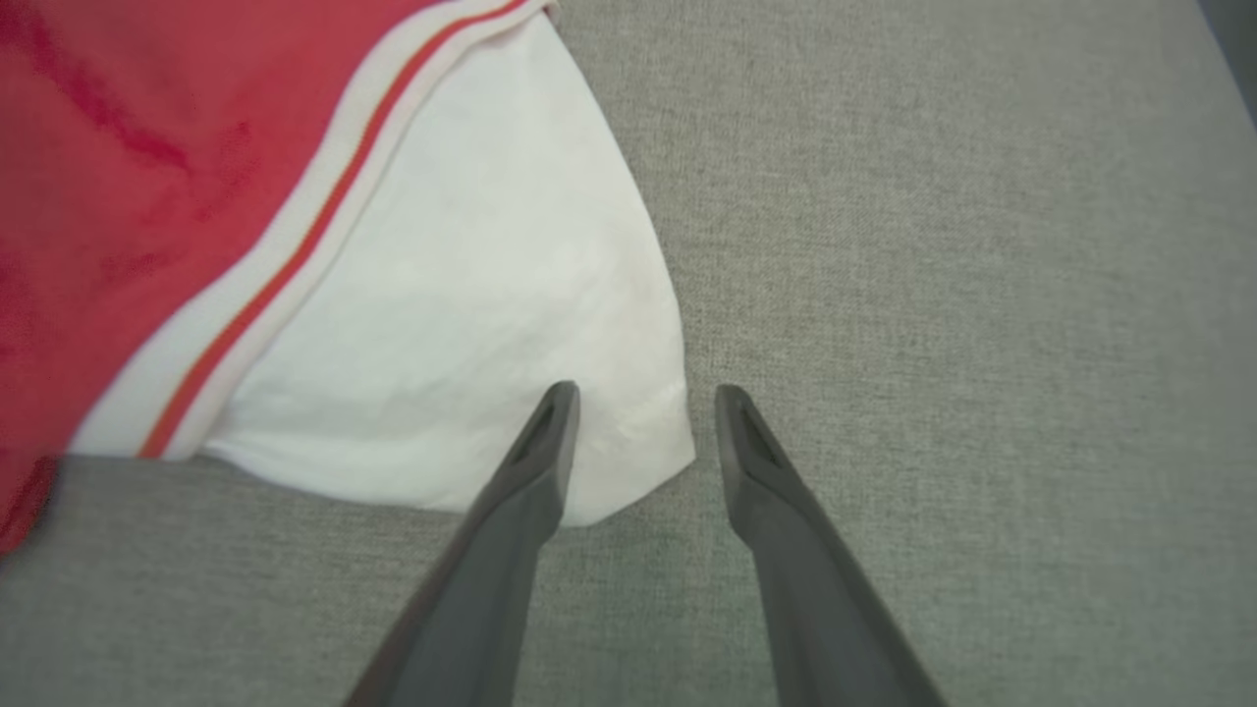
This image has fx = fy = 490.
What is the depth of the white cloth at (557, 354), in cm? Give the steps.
Physical size ~ 10.3 cm
Edge pixels: (357, 222), (691, 442)
Apparent size = sqrt((691 - 357)**2 + (442 - 222)**2) = 400 px
Distance from the camera = focal length * physical size / apparent size = 490 * 10.3 / 400 = 12.6 cm
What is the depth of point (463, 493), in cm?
11.3
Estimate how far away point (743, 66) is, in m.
0.14
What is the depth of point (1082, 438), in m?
0.12
